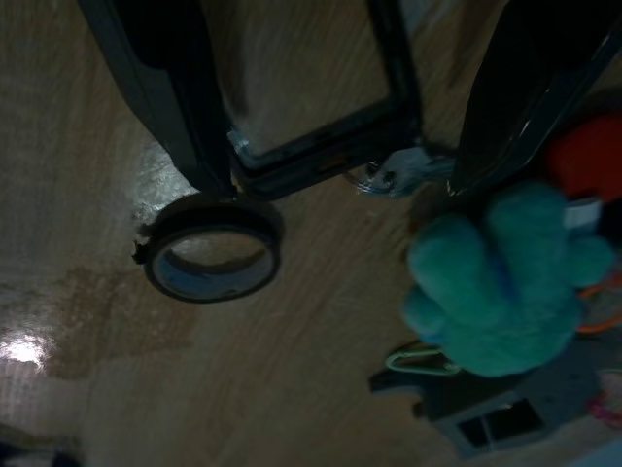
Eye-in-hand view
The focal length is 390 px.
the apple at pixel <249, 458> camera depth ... can't see any apple
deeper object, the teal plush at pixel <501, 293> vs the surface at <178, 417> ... the surface at <178, 417>
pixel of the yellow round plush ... not in frame
